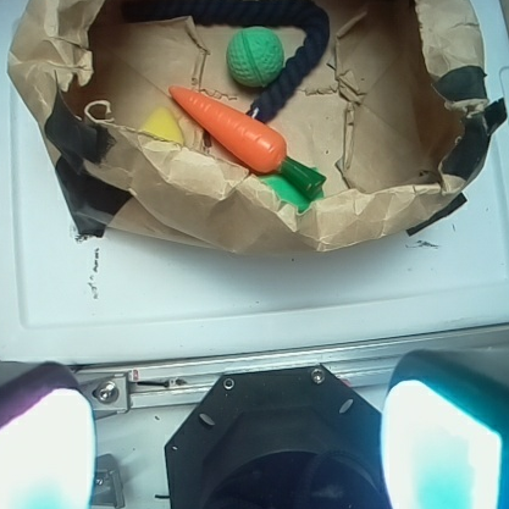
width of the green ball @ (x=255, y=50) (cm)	3.8
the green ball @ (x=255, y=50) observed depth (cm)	26.2
